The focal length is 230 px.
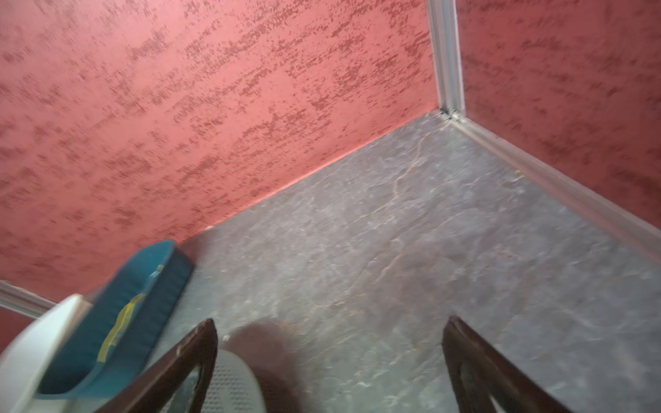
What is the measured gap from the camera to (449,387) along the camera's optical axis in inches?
7.74

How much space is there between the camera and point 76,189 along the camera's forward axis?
494mm

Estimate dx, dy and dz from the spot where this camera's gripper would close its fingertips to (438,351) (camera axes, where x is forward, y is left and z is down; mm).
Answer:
(121, -105, 81)

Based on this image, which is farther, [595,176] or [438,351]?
[595,176]

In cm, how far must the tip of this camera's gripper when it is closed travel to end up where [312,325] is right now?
21.6

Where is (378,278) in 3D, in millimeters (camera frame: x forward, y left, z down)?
(290, -65, 91)

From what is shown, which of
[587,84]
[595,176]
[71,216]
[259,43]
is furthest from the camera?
[71,216]

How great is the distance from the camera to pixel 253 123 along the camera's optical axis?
0.47 m

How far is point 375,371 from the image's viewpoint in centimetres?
22.7

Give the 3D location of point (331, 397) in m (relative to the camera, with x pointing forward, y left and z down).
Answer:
(0.230, -0.005, 0.182)

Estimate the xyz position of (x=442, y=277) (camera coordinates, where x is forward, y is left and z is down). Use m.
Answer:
(0.257, -0.128, 0.080)

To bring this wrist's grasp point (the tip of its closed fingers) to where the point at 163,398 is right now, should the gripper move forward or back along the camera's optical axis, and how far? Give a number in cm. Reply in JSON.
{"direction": "back", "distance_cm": 2.9}

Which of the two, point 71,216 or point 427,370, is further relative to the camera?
point 71,216

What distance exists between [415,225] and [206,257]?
42.1cm

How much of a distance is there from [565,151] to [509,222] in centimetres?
14.1

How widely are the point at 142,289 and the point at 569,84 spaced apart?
77.6 centimetres

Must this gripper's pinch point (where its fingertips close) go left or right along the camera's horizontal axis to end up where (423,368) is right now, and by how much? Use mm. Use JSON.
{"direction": "right", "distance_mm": 90}

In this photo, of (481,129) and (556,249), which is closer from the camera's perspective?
(556,249)

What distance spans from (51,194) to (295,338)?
608 mm

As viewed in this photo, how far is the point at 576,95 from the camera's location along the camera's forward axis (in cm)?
26.0

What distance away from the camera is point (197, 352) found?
8.2 centimetres

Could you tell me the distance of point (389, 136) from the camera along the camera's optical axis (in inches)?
19.10

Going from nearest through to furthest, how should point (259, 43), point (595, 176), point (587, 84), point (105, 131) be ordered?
point (587, 84), point (595, 176), point (259, 43), point (105, 131)

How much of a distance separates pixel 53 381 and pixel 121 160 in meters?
0.36

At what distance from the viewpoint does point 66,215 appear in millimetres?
528

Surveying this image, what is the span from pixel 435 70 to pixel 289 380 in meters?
0.55

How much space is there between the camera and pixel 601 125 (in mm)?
249
